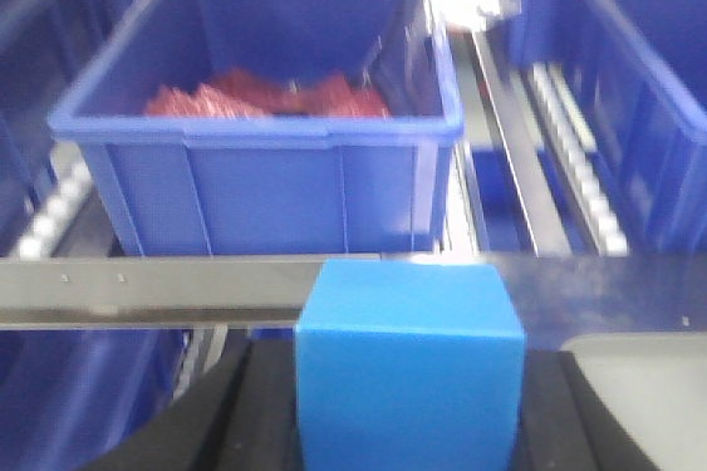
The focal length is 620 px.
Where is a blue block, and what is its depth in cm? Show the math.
Pixel: (411, 349)
Edge pixels: (298, 388), (519, 393)
Size in pixels = sqrt((519 - 298)^2 + (393 - 388)^2) = 221 px
Actual size ≈ 3.5 cm
Distance = focal length * actual size / size in pixels = 620 * 3.5 / 221 = 9.8 cm
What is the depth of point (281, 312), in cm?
67.1
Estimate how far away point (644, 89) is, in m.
0.656
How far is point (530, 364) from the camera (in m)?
0.111
